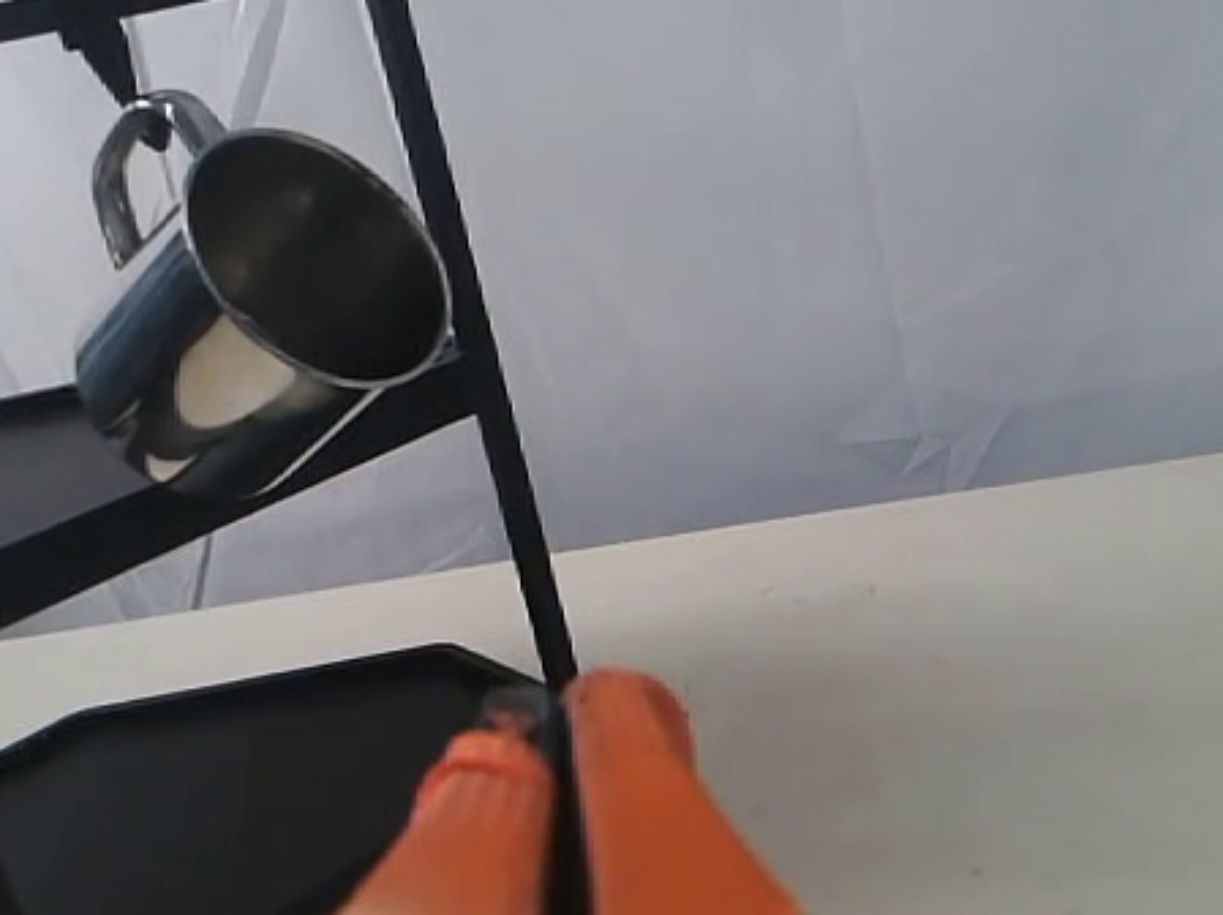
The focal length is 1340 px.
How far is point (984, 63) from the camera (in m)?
0.653
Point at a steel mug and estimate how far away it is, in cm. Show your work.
Location: (287, 295)
Edges: (187, 492), (310, 139)
Size in the image = √((310 - 187)² + (492 - 139)²) = 374 px
True size ≈ 10.9 cm
Distance from the camera = focal length · true size / size in the image = 1340 · 10.9 / 374 = 39.1 cm
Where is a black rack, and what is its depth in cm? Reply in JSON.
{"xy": [85, 886], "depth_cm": 52.8}
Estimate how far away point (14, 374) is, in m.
0.794
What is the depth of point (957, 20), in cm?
64.7
